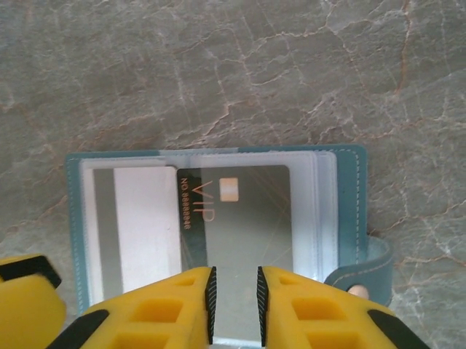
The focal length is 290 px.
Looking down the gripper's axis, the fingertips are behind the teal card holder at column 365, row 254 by 3 cm.
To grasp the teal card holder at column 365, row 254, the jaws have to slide right.
